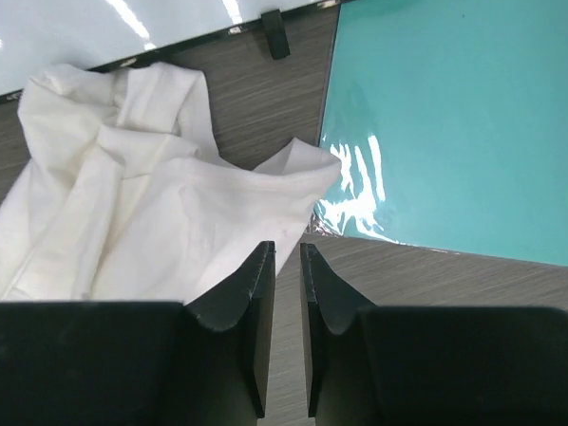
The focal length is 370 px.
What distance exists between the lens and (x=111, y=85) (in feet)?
0.836

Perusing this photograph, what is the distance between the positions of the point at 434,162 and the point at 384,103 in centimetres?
6.1

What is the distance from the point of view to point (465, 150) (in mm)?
288

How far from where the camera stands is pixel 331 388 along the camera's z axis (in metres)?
0.062

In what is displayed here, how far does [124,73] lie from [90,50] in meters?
0.025

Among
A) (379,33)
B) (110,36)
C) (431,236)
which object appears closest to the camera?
(110,36)

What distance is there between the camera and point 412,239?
29.9 centimetres

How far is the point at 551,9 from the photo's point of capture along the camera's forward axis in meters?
0.272

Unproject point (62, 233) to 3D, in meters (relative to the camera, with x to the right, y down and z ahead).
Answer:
(-0.166, 0.016, 0.281)

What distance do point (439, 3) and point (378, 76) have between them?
0.069m

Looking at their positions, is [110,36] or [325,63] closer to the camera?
[110,36]

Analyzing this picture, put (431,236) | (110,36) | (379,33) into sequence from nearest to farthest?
(110,36) < (379,33) < (431,236)

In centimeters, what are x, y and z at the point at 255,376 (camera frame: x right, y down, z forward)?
(-0.7, 4.1, 9.4)

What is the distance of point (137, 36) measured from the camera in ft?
0.787

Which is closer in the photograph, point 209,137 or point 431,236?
point 209,137

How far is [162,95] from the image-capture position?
0.882 ft

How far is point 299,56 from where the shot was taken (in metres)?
0.275

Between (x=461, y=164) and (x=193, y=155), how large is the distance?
205 millimetres

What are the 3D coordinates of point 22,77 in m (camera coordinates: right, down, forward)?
(-0.173, -0.090, 0.247)

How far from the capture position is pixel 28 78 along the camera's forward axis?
0.248 meters

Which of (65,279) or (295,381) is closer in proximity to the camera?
(65,279)

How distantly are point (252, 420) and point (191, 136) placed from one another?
0.734 ft

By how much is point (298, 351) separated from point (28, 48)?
0.291 m
